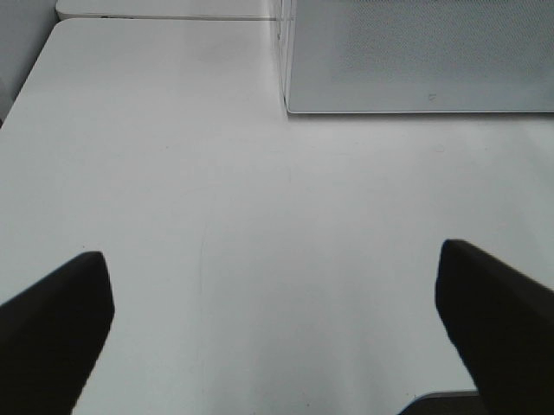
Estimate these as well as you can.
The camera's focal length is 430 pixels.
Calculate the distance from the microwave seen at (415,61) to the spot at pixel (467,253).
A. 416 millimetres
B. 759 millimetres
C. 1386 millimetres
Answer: A
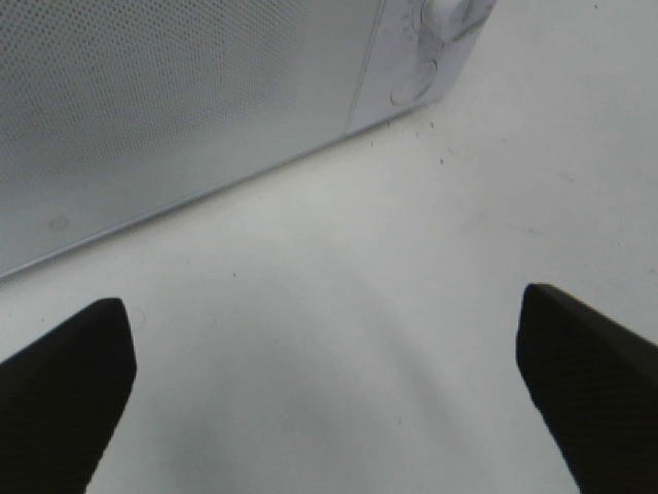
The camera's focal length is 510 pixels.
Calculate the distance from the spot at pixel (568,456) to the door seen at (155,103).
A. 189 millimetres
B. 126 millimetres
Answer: A
